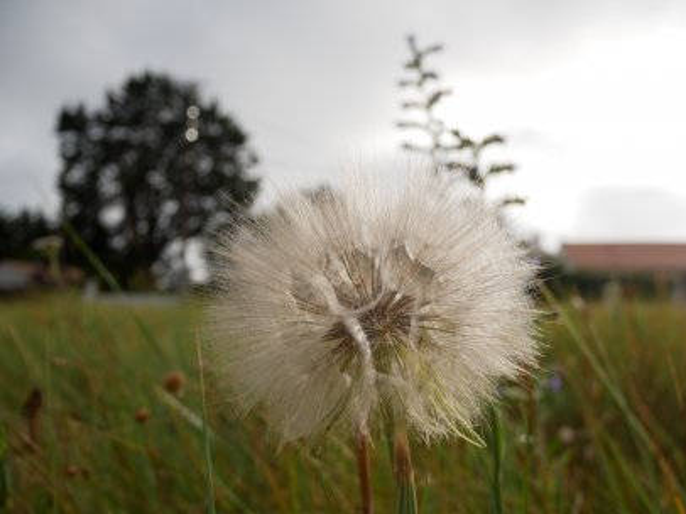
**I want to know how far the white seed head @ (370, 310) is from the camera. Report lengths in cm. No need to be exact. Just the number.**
26

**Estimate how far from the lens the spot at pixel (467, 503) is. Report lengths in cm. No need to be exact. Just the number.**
27

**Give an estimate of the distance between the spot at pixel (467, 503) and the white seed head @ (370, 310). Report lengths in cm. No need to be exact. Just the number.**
6

